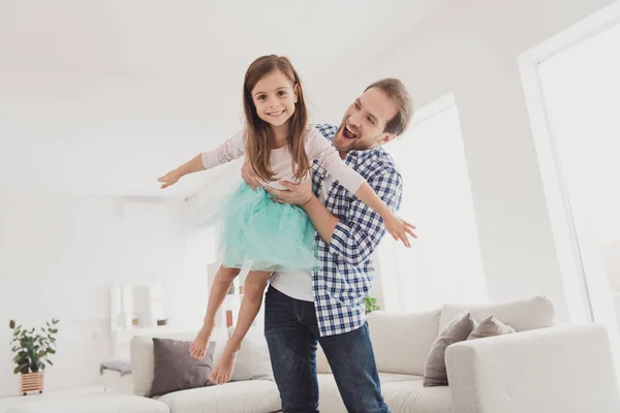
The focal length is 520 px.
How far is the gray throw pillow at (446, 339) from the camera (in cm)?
263.1
